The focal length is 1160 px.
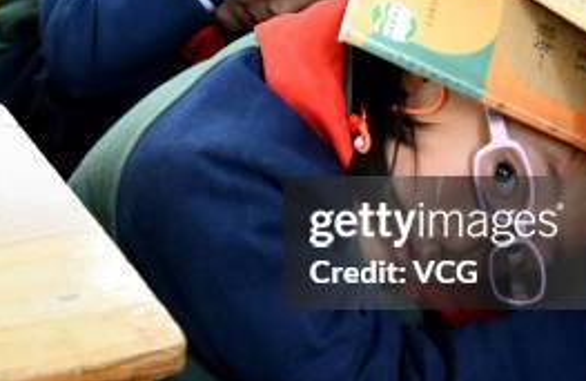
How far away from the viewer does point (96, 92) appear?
5.21ft

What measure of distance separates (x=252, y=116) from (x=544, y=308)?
0.94 ft

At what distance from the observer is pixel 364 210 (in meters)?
1.05

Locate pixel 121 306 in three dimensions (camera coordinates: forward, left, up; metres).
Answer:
(0.82, 0.12, -0.08)

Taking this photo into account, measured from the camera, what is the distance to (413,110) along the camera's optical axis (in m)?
1.05

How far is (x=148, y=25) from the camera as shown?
1.50 metres

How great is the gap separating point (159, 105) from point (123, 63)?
1.69 feet

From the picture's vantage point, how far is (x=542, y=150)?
1.00m

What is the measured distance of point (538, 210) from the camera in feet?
3.39

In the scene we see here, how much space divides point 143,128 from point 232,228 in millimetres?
140

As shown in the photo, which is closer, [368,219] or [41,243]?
[41,243]

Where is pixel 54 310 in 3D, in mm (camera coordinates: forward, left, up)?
(806, 167, -85)

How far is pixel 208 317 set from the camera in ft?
3.20

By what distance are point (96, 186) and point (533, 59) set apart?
0.41 metres

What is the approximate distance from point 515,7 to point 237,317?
1.11ft

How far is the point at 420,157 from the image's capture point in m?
1.05

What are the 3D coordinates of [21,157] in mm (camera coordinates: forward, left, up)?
(1030, 246, 29)

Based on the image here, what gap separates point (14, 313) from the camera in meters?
0.80

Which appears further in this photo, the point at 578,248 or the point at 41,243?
the point at 578,248

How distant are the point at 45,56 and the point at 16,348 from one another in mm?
931
